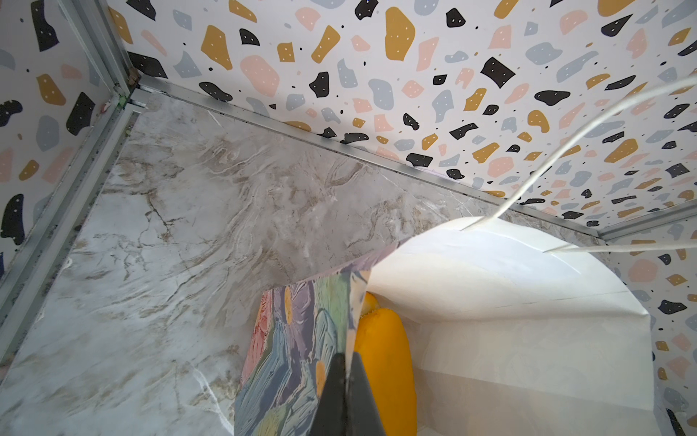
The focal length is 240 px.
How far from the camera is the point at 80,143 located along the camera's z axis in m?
0.345

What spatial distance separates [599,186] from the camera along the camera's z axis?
56.5 cm

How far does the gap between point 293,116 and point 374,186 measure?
191mm

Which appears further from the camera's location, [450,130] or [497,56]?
[450,130]

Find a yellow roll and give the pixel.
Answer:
(388,362)

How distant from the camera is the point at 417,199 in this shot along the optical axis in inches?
19.15

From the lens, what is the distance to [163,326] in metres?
0.277

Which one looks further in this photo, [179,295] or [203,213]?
[203,213]

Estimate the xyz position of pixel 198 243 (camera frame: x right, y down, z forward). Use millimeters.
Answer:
(-190, 17, 318)

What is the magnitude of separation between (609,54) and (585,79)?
3.3cm

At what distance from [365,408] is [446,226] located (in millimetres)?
92

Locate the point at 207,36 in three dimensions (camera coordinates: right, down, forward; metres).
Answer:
(-0.187, -0.246, 0.333)

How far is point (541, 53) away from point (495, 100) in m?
0.074

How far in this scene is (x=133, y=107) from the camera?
363 millimetres

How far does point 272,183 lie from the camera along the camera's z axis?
38.5 cm

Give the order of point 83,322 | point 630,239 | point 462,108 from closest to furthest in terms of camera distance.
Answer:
1. point 83,322
2. point 462,108
3. point 630,239

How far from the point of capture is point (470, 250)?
0.500 feet

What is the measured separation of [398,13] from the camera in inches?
11.79
